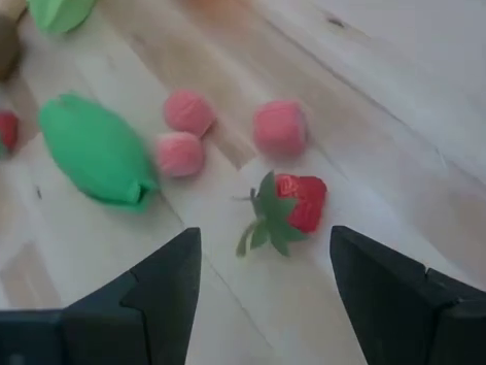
Along the approach axis only, how far from the fingertips to the green vegetable @ column 95, row 148?
=> 0.084 m.
Could you work out how far sideways the hand needs to shift to line up with the toy strawberry @ column 290, row 204?
=> Right 0.014 m.
aim check on the green vegetable @ column 95, row 148, tolerance 0.04 m
(yes/no)
=> No.
i need the depth for the toy strawberry @ column 290, row 204
=> 0.147 m.
